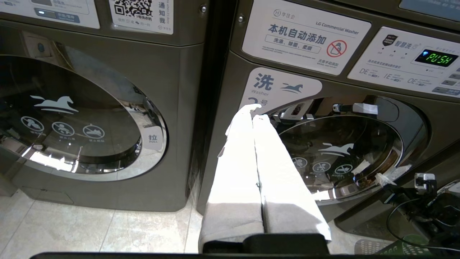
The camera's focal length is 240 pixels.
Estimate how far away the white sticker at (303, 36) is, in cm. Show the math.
Actual span ≈ 19.1 cm
Opposite edges: (248, 23), (355, 49)
Span in pixels = sqrt((355 - 248)^2 + (49 - 23)^2) = 110 px
Depth = focal length * actual span / span in pixels = 240 * 19.1 / 110 = 41.7 cm
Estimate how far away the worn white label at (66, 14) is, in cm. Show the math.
Actual span ≈ 12.8 cm
Opposite edges: (16, 14), (96, 14)
Span in pixels = 96 - 16 = 80 px
Depth = focal length * actual span / span in pixels = 240 * 12.8 / 80 = 38.4 cm
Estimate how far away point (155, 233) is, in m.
1.060
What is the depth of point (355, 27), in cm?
37.1
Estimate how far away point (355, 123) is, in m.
0.576
